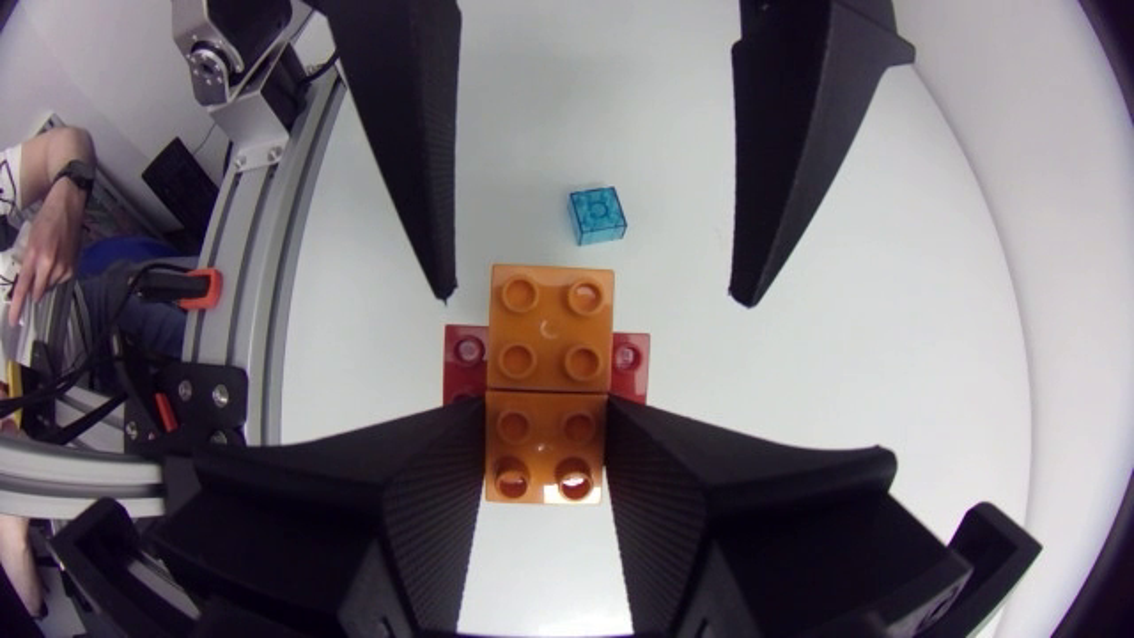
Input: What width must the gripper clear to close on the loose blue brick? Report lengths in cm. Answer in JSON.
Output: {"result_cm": 3.4}
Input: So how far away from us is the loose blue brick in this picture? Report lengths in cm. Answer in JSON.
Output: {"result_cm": 25.6}
